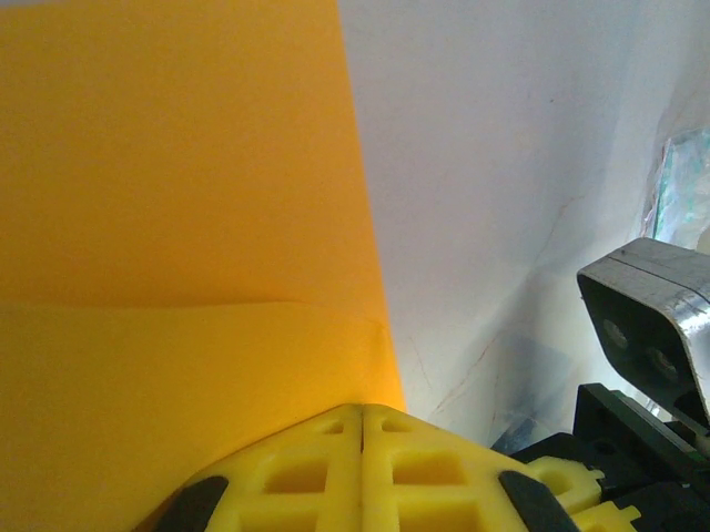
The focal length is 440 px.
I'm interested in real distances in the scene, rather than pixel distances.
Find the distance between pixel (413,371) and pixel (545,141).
Somewhere around 79 mm.
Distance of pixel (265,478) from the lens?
It's 68 mm away.
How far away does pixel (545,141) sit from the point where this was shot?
Somewhere near 129 mm.
